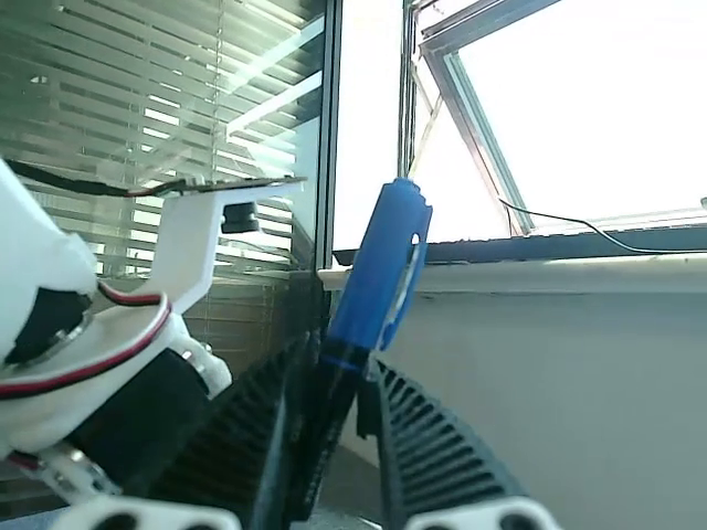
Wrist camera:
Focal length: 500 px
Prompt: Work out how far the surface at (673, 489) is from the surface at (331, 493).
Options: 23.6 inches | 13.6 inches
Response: 13.6 inches

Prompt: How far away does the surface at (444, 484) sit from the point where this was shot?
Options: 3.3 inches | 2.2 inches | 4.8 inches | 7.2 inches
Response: 3.3 inches

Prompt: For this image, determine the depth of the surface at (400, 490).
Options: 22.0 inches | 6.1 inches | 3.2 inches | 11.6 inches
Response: 3.2 inches

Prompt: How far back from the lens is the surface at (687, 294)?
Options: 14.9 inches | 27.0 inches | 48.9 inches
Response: 14.9 inches

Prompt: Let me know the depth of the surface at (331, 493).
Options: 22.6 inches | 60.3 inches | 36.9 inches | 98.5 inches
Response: 22.6 inches

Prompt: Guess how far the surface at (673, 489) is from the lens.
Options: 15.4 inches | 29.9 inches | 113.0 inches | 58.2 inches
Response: 15.4 inches

